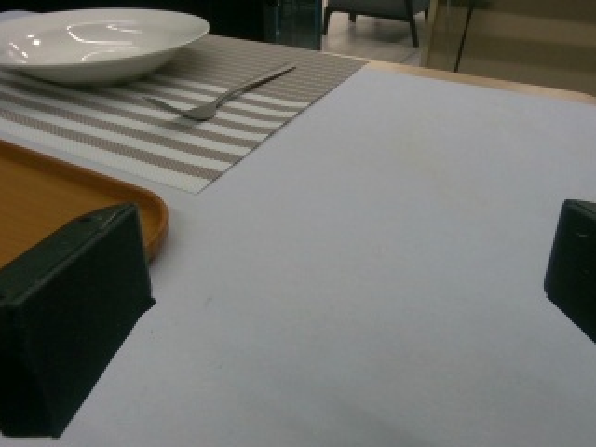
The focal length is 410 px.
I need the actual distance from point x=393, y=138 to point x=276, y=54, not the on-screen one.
23.3 centimeters
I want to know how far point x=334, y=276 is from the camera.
18.4 centimeters
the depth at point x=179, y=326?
16.4 centimeters
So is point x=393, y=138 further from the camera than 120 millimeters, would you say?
yes
